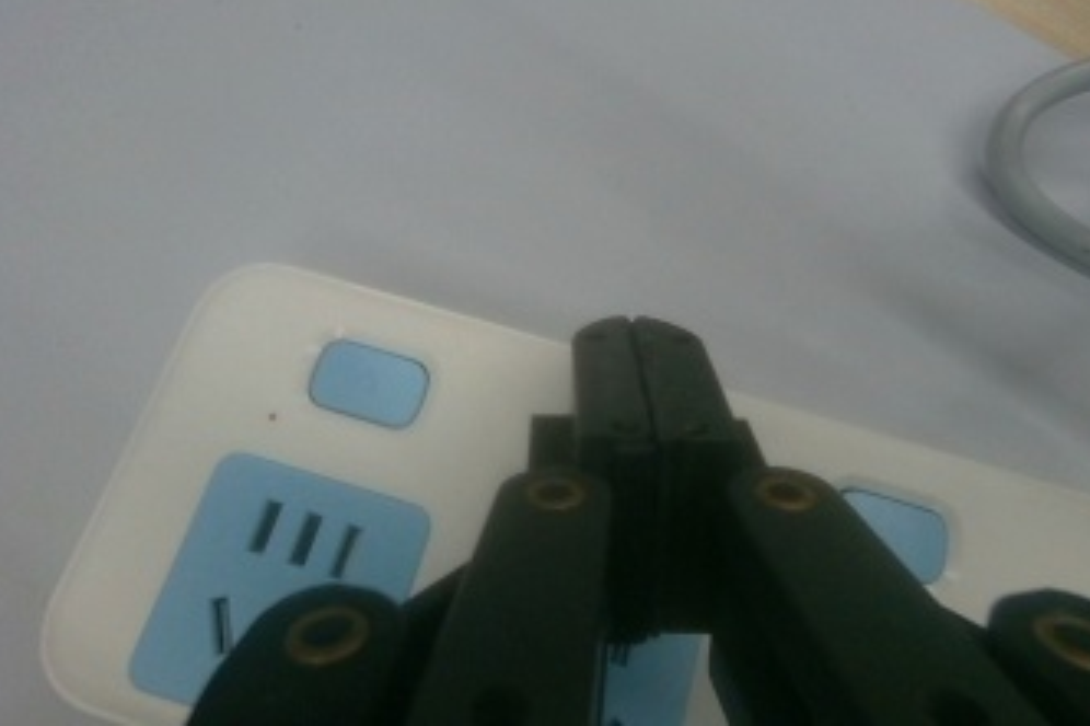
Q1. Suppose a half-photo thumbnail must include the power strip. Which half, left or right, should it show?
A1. Left

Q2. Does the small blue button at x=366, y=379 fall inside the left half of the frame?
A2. Yes

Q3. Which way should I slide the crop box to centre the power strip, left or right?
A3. Left

